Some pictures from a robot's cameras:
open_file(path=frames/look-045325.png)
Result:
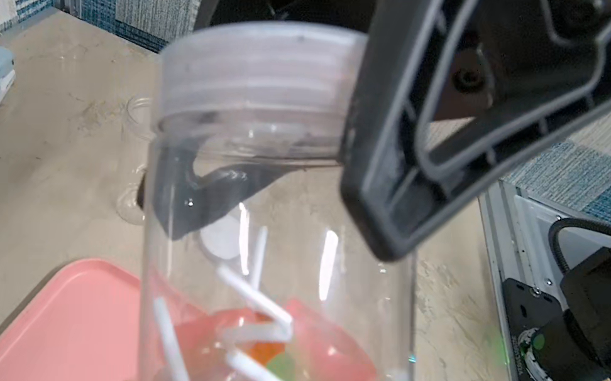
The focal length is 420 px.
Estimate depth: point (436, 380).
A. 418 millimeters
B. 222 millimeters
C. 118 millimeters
A
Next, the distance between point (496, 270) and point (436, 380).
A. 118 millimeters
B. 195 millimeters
B
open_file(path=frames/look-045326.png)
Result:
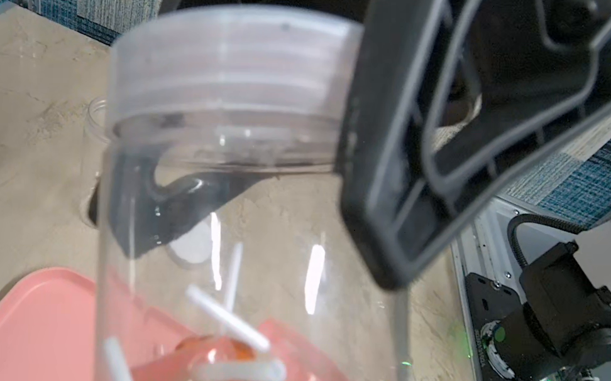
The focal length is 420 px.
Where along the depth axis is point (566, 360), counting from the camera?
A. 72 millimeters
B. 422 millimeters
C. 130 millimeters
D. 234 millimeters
B
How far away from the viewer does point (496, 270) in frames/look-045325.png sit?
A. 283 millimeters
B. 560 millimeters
B
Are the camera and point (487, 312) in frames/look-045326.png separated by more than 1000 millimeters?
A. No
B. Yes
A
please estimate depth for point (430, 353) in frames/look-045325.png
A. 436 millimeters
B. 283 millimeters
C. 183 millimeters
A
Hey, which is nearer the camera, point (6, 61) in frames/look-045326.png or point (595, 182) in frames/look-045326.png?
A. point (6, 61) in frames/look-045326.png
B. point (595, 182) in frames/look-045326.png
A
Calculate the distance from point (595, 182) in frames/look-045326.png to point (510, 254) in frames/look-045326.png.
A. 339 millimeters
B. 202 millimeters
B
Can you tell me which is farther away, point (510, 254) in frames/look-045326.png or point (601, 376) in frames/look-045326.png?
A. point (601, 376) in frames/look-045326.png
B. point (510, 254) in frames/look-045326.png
B
